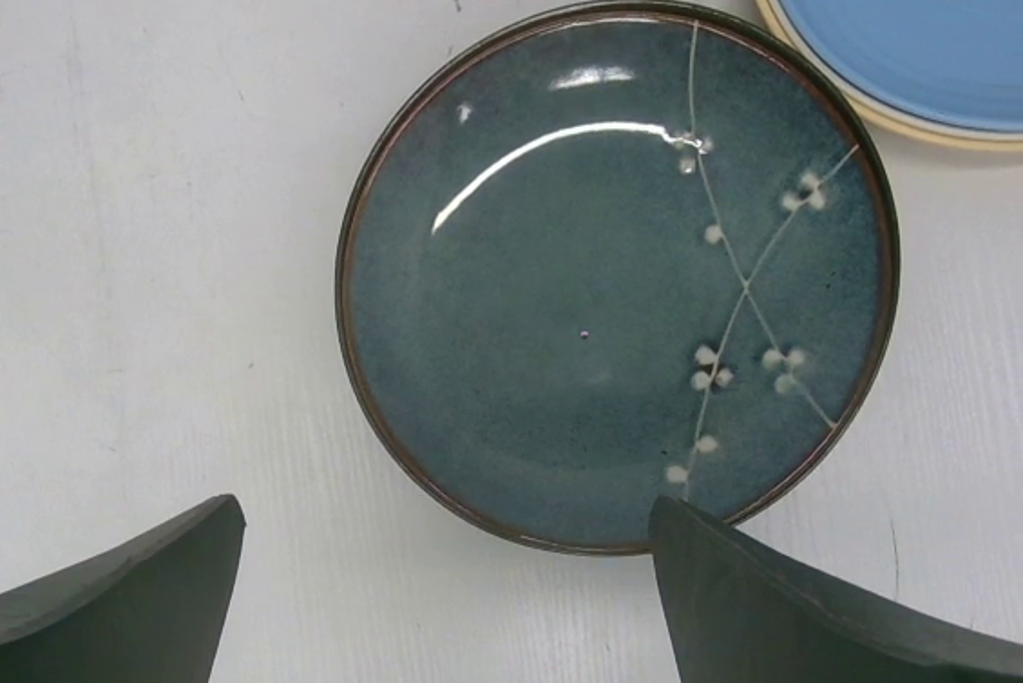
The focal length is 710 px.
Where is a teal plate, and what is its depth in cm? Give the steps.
Position in the image: (618, 278)
Edges: (348, 365), (887, 185)
Span in pixels = √((887 - 348)² + (365 - 185)²) = 568 px
True span ≈ 21.7 cm
Distance from the camera = focal length · true span / span in pixels = 710 · 21.7 / 568 = 27.1 cm
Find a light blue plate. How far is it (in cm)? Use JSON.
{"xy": [936, 53], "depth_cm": 26.1}
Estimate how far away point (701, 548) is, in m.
0.12
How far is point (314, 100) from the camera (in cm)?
34.8
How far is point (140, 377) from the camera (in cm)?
38.2
